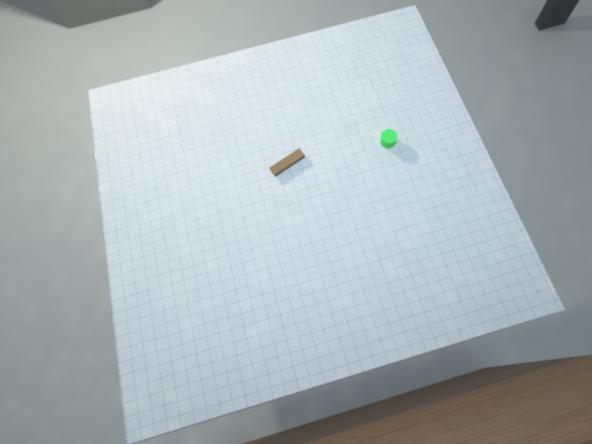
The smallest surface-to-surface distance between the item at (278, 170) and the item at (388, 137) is 15.9 cm.
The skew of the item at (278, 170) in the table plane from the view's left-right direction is 35°.
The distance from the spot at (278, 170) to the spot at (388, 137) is 23.3 cm.
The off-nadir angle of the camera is 20°.
